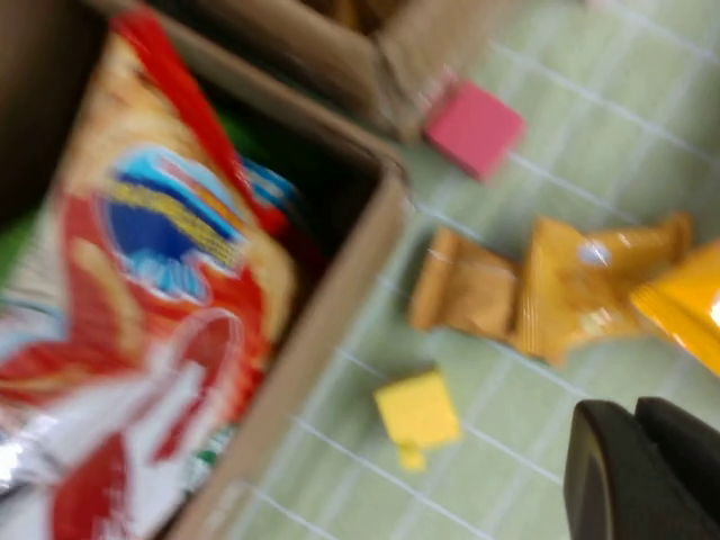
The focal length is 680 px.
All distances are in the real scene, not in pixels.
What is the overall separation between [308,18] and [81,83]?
21.9cm

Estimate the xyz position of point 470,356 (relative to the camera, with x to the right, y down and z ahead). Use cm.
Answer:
(6.8, 4.6, 40.3)

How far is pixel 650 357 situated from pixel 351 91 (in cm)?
22.5

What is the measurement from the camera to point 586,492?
0.10 m

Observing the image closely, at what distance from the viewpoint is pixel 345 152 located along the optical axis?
316mm

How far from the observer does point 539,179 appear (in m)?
0.42

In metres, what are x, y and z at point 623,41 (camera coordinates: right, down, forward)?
(0.164, -0.146, 0.419)

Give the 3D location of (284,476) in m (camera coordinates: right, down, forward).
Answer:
(-0.044, 0.122, 0.422)

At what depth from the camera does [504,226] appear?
427mm

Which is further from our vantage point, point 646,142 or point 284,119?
point 646,142

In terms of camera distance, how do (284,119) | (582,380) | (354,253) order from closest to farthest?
(354,253) < (284,119) < (582,380)

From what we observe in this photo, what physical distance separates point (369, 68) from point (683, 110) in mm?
216

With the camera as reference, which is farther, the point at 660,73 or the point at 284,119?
the point at 660,73

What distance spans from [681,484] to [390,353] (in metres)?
0.33

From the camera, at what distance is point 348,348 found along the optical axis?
1.362ft

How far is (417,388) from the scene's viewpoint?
375 mm

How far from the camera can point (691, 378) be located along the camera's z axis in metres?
0.39

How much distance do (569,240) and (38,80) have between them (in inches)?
12.56

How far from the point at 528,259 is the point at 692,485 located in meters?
0.30

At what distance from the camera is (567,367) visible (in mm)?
394

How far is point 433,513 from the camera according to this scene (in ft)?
1.33

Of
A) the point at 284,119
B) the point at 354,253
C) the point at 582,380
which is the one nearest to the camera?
the point at 354,253
